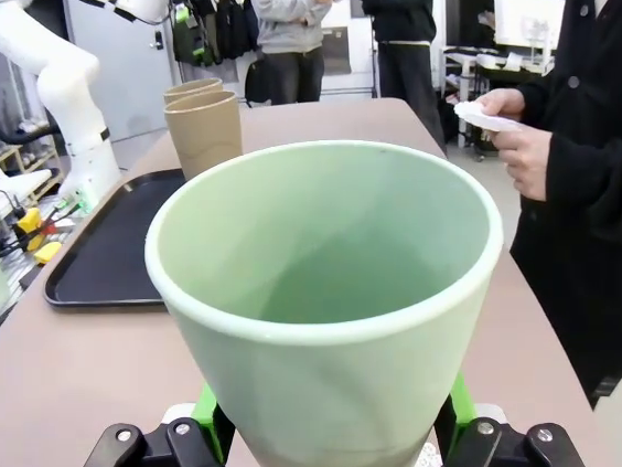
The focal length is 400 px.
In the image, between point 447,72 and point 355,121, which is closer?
point 355,121

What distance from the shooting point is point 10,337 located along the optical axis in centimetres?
35.5

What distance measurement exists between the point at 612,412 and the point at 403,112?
1.189 metres

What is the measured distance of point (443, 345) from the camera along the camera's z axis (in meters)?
0.072

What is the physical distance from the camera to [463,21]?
3.551 meters

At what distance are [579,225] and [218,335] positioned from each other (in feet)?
1.673

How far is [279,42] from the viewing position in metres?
2.139

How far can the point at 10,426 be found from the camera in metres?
0.257

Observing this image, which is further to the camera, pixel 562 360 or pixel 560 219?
pixel 560 219

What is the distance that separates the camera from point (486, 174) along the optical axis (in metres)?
2.573

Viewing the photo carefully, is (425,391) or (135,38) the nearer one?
(425,391)

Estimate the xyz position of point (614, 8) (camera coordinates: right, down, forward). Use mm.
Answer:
(348, -271, 312)

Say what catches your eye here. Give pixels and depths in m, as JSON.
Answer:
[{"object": "cup", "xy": [324, 298], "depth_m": 0.143}]

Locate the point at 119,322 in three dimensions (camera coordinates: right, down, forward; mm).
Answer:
(-195, 88, 368)

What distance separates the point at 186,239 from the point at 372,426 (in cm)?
6.6

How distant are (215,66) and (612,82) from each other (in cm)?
433.6

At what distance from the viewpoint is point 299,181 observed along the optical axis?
0.124 metres

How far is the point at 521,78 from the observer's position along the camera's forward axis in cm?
246.9
